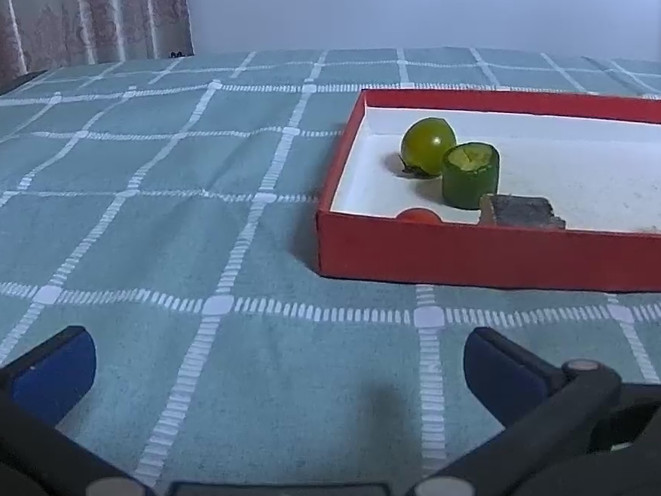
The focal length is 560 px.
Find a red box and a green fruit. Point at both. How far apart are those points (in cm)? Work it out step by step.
Red box: pixel (361, 243), depth: about 23.7 cm
Green fruit: pixel (423, 145), depth: about 31.7 cm
Difference in the image plane: about 6.9 cm
Depth difference = 31.7 - 23.7 = 8.0 cm
Total distance = sqrt(difference in the image plane^2 + depth difference^2) = sqrt(6.9^2 + 8.0^2) = 10.6 cm
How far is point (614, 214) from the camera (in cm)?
27.3
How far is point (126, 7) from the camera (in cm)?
122.2
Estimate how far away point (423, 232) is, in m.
0.23
